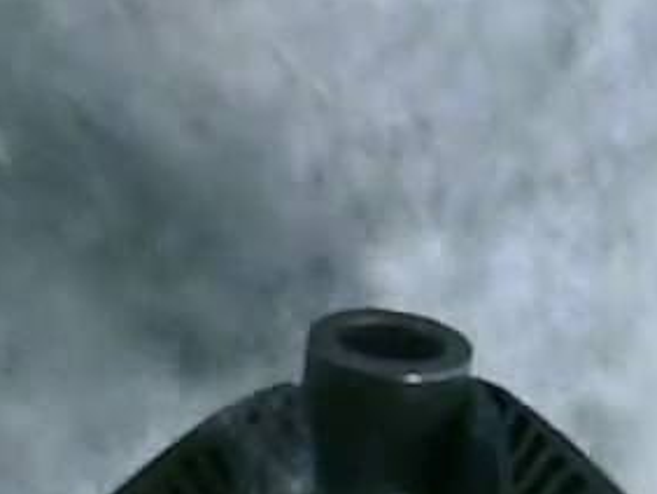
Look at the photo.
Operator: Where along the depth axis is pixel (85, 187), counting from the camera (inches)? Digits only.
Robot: 6.3
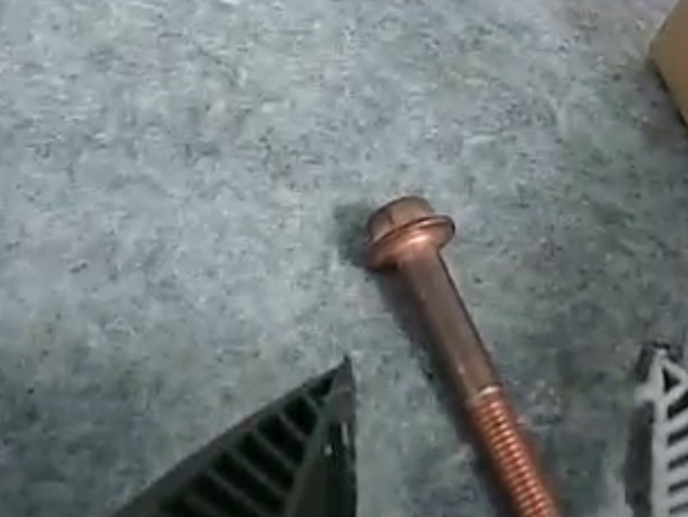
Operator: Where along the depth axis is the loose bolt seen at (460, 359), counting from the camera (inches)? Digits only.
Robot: 8.5
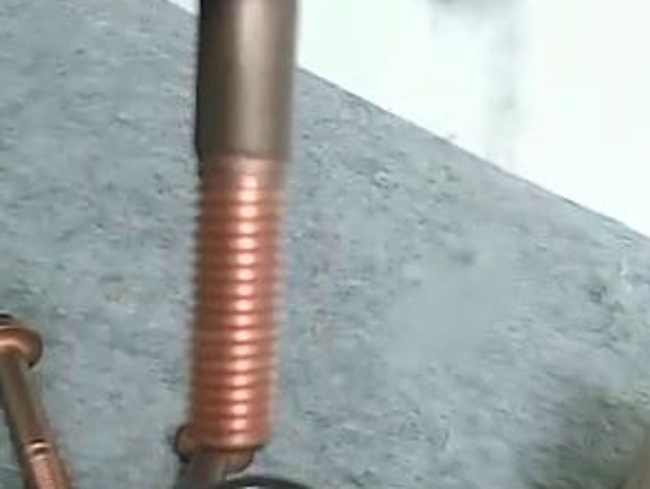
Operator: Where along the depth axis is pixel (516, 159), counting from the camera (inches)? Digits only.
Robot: 20.0
